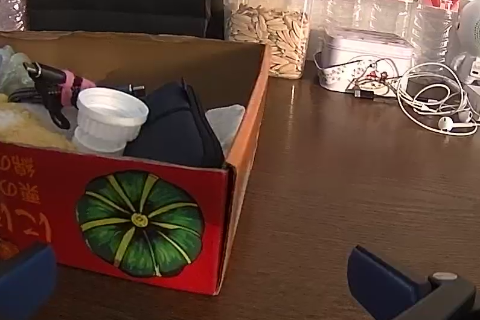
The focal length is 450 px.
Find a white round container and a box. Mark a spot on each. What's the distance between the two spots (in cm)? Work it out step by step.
White round container: at (110, 116), depth ≈ 24.3 cm
Box: at (19, 195), depth ≈ 20.3 cm
Gap across the image ≈ 5.4 cm
Depth gap = 24.3 - 20.3 = 4.0 cm
Distance = √(gap across the image² + depth gap²) = √(5.4² + 4.0²) = 6.7 cm
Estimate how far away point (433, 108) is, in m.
0.454
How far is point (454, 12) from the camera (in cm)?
51.1
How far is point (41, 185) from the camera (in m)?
0.197
